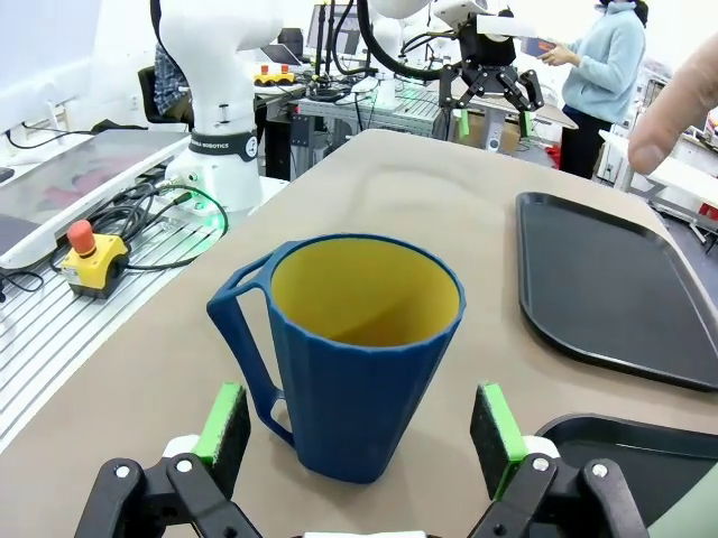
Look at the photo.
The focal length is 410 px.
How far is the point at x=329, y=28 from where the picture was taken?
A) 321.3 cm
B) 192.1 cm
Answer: B
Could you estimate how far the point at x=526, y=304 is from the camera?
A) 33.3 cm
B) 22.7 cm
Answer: A
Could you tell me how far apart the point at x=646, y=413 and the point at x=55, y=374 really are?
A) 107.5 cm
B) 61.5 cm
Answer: B
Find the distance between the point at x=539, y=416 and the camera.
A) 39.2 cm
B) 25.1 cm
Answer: B
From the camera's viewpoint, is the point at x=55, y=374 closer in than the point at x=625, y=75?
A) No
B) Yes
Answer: B
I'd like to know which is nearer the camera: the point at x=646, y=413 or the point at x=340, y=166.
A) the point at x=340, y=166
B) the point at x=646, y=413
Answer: B
